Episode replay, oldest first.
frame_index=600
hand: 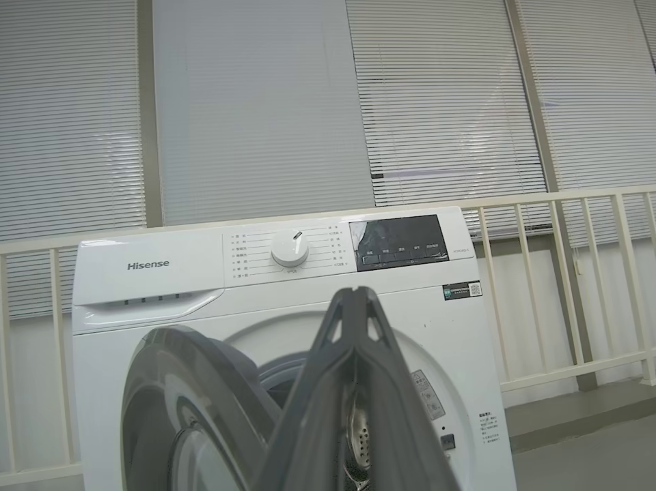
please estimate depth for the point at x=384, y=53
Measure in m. 1.53 m
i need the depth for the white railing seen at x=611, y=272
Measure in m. 1.40 m
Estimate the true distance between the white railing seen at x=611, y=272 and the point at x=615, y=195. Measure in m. 0.35 m
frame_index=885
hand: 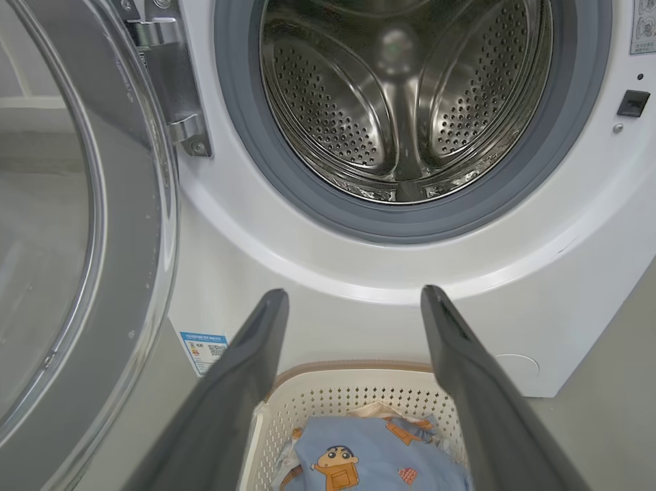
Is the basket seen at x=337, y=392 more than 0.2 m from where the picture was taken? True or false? True
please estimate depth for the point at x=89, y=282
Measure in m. 0.23 m
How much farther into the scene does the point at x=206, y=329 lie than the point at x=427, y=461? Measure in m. 0.08 m
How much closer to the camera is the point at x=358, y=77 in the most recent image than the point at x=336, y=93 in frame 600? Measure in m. 0.90 m
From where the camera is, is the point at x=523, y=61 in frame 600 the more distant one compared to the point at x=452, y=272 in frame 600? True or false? True
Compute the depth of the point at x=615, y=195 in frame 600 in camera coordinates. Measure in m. 1.33 m
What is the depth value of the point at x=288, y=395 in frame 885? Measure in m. 0.43 m
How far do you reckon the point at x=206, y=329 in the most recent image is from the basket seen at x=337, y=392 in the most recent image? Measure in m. 0.19 m
